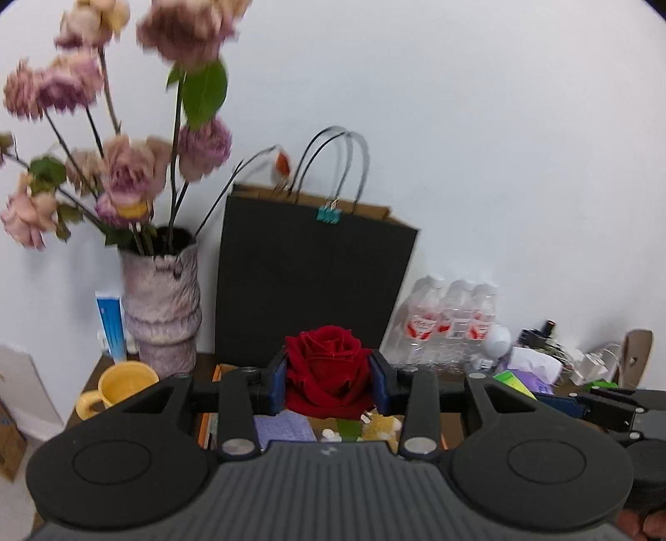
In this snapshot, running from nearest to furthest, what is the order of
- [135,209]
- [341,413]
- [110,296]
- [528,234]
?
[341,413] → [135,209] → [110,296] → [528,234]

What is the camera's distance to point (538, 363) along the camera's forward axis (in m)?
0.560

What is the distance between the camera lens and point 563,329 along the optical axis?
74.9 centimetres

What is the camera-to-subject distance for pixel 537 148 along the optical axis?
49.6 centimetres

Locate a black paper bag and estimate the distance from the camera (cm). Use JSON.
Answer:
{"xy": [312, 283], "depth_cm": 42.1}

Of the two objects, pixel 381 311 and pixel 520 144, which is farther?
pixel 520 144

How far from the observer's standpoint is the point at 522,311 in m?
0.679

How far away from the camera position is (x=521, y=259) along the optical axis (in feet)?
1.996

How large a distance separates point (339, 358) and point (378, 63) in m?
0.469

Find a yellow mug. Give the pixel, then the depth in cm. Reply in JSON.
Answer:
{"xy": [119, 387], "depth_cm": 37.3}

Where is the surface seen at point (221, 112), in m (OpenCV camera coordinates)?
(-0.166, -0.255, 0.404)

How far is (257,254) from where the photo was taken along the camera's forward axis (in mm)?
393

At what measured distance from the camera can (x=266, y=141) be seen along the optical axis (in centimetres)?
43.7

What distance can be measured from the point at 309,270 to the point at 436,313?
11.51 inches

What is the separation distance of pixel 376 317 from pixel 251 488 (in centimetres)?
41.9

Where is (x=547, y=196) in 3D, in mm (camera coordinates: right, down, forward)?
(477, -184, 547)

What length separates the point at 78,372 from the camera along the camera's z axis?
1.866 feet

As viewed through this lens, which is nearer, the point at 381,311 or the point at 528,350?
the point at 381,311

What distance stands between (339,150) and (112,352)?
52.2 centimetres
